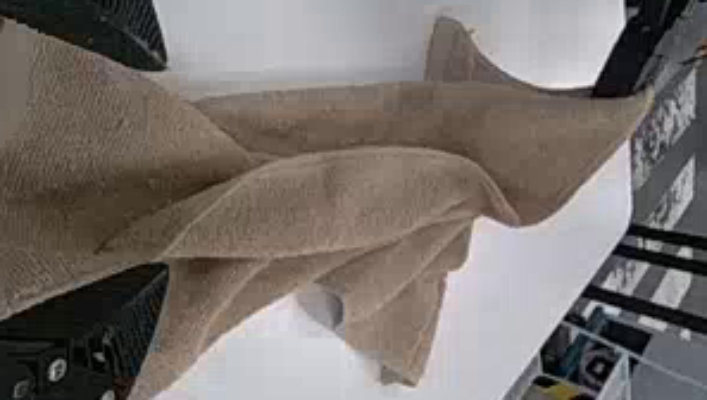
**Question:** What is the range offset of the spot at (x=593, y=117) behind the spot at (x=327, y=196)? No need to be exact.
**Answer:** 5 cm

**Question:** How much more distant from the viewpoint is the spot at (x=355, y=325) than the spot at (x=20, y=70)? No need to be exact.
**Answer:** 20 cm

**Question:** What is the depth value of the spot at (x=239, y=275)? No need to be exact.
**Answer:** 30 cm

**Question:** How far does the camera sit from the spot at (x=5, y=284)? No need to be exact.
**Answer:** 23 cm

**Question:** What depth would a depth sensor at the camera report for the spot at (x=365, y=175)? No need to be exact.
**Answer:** 33 cm

